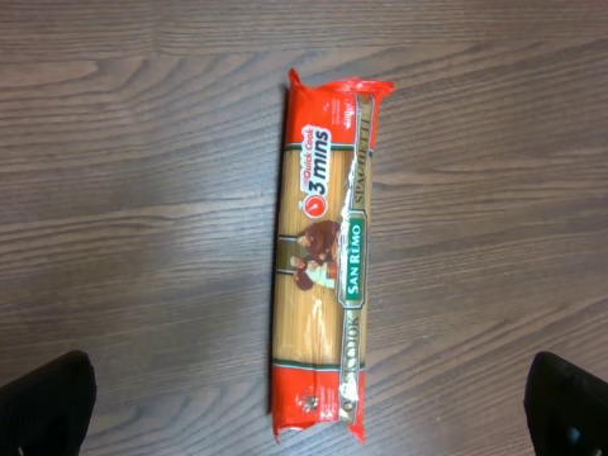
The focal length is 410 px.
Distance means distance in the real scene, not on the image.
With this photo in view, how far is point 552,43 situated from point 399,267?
0.977 feet

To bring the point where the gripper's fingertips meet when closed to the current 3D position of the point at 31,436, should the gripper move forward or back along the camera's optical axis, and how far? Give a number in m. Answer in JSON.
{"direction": "back", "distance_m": 0.018}

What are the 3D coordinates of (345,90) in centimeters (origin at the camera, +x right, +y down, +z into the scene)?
(3.4, -11.4, 34.3)

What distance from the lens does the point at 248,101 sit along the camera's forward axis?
0.36 m

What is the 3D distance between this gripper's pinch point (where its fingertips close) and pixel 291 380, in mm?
257

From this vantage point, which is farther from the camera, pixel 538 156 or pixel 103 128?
pixel 538 156

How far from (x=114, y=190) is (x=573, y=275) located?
467 mm

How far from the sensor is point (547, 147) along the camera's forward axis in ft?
1.43

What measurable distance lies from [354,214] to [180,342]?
0.592ft

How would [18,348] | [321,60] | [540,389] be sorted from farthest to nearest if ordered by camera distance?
[321,60] > [18,348] > [540,389]

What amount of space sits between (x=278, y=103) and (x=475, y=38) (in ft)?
0.72

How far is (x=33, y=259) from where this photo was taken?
1.044ft

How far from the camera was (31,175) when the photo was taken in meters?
0.32

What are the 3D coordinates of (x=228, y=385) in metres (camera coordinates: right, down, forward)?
(-0.065, 0.137, 0.355)

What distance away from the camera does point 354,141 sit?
33.4 centimetres

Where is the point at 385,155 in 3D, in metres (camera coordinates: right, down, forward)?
(0.077, -0.069, 0.391)

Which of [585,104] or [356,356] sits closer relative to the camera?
[356,356]

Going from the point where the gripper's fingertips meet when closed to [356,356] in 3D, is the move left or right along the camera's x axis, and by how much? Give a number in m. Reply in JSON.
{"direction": "right", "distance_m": 0.044}

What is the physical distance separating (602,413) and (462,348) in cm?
37.2

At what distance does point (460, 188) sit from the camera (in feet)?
1.35

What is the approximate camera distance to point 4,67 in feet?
1.03

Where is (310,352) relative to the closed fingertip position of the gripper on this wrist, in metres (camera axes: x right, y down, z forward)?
(0.007, 0.068, 0.240)

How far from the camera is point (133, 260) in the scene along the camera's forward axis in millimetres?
336

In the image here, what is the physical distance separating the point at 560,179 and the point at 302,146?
0.971 ft

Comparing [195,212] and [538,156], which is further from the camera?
[538,156]

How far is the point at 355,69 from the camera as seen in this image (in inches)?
15.10

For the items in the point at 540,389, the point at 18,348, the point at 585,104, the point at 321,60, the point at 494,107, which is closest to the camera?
the point at 540,389
